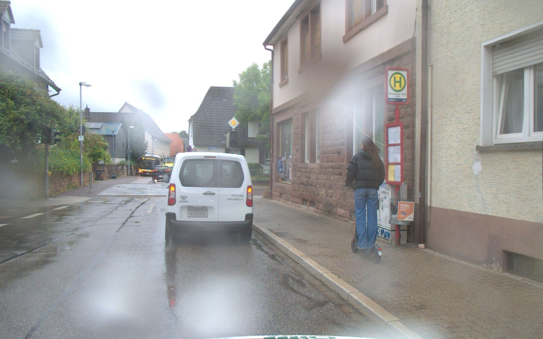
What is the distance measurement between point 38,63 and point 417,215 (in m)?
26.7

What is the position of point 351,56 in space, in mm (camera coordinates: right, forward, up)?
(1888, 11493, 2651)

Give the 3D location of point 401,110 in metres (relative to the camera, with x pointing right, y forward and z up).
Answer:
(2.47, 8.99, 1.06)

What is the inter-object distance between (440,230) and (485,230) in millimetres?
1139

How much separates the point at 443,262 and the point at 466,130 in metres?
1.92

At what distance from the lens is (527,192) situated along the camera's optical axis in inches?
226

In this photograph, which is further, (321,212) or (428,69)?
(321,212)

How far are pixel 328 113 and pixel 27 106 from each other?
12.6 metres

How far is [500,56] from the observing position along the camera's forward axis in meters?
6.40

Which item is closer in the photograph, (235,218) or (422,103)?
(422,103)

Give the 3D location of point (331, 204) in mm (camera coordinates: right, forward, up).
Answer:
(1557, 12713, -990)

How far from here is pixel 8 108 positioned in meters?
17.8

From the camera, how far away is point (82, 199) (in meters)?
21.3

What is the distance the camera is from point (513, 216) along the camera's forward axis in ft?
19.5

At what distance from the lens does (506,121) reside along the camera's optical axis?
6.49m

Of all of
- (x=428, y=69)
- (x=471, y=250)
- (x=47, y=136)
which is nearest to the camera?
(x=471, y=250)

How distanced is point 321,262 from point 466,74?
3524mm

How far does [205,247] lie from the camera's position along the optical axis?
28.5 ft

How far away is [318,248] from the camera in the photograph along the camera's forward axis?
8.37 meters

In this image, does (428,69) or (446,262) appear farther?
(428,69)

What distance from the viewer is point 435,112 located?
7.74 metres

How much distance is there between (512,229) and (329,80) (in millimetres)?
7831

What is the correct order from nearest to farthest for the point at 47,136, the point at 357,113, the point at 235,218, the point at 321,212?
the point at 235,218
the point at 357,113
the point at 321,212
the point at 47,136
